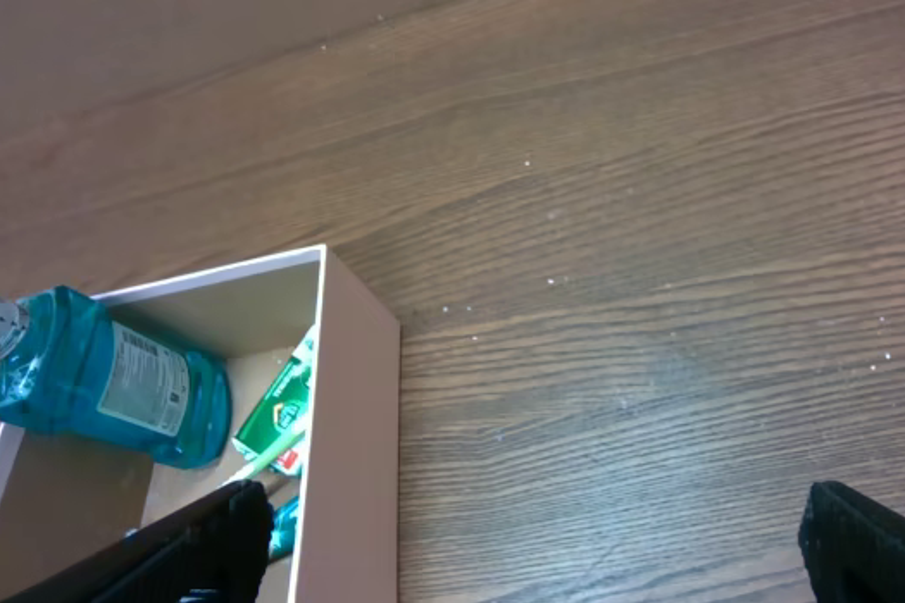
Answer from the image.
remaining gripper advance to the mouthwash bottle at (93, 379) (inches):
7
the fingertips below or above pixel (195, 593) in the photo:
above
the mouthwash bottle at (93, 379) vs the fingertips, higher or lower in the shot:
higher
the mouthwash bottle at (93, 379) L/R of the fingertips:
left
